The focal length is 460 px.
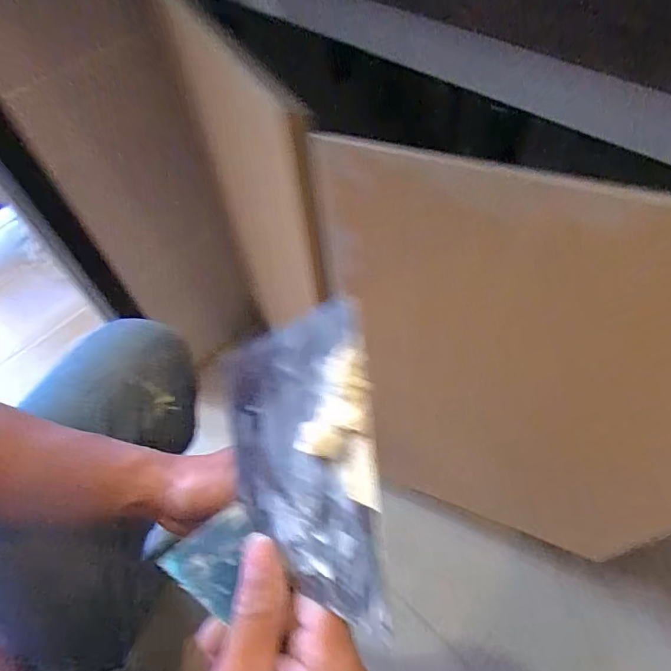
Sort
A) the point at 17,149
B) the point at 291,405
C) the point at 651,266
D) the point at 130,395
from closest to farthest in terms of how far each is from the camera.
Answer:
the point at 291,405 < the point at 651,266 < the point at 130,395 < the point at 17,149

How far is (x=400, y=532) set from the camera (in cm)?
66.6

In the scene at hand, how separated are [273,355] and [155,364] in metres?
0.283

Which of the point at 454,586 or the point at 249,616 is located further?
the point at 454,586

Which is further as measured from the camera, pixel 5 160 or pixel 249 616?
pixel 5 160

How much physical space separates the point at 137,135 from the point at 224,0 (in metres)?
0.231

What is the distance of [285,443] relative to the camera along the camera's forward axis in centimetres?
23.2

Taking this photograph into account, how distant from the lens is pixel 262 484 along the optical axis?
9.65 inches

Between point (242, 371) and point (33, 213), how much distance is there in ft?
1.578

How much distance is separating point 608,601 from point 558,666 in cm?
11.4

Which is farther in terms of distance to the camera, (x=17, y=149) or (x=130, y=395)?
(x=17, y=149)

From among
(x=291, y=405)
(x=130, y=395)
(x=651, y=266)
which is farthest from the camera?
(x=130, y=395)

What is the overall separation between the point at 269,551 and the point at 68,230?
1.776 ft

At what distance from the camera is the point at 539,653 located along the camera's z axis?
64.0cm

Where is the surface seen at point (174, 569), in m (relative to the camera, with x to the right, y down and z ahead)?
(-0.084, 0.122, 0.240)

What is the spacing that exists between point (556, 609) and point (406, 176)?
0.683 metres

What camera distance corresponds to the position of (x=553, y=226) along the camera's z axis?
26.3cm

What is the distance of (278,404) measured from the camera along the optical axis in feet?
0.783

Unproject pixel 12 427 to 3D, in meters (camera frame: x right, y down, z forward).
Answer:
(-0.241, 0.068, 0.344)

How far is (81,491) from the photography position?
1.102ft

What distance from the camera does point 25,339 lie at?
46.10 inches

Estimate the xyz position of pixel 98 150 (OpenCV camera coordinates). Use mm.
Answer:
(-332, -259, 647)

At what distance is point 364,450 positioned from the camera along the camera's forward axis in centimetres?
19.8
